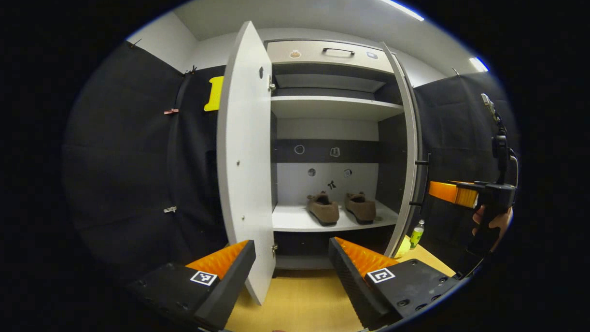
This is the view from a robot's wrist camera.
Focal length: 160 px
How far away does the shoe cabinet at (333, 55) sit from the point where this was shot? approximately 40.0 centimeters
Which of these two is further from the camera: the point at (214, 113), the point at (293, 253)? the point at (214, 113)
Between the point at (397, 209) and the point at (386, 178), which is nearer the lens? the point at (397, 209)
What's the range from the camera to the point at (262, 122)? approximately 35.2 centimeters
